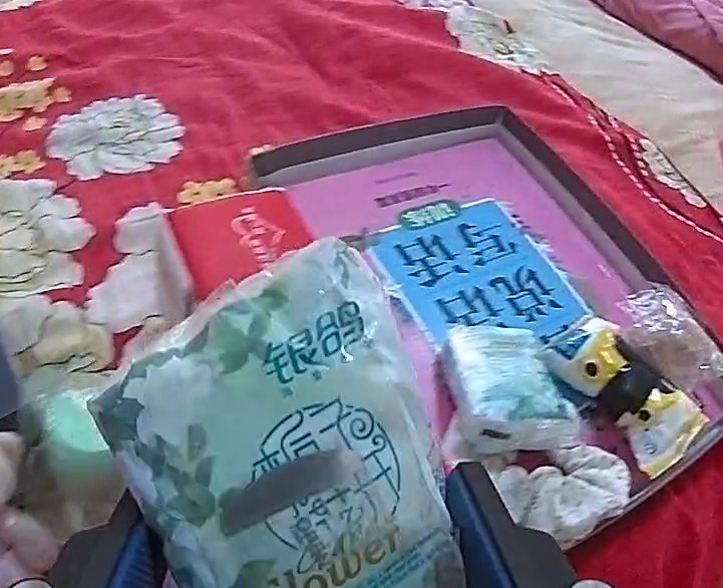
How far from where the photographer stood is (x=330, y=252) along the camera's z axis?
0.346 ft

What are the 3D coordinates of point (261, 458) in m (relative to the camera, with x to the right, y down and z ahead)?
(-0.015, 0.026, 0.093)

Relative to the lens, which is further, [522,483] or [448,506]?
[522,483]

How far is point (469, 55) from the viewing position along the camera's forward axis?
1.798 feet

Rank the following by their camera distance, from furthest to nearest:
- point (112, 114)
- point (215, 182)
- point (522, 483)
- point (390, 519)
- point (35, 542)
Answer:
point (112, 114), point (215, 182), point (522, 483), point (35, 542), point (390, 519)

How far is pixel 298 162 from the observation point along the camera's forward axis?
42.3cm

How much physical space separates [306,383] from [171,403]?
22 mm

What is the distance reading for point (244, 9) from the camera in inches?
23.08

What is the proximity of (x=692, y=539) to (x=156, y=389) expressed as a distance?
33.1 centimetres

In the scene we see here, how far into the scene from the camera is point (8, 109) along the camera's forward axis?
1.518 ft

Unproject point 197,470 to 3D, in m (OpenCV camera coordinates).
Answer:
(-0.025, 0.027, 0.091)

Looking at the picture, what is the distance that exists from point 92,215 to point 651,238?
16.24 inches

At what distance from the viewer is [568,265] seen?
41.8 cm

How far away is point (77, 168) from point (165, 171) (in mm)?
72

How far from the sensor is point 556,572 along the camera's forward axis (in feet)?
0.28

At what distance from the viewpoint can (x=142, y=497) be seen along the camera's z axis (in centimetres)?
9.1

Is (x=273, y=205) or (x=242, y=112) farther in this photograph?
(x=242, y=112)

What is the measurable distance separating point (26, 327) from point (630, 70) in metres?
0.67

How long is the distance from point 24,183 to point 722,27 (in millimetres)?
812

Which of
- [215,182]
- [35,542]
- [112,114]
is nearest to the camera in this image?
[35,542]

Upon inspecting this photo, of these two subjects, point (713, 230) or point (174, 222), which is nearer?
point (174, 222)

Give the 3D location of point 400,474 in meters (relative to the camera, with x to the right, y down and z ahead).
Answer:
(0.007, 0.030, 0.099)

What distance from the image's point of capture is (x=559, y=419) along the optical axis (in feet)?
0.95
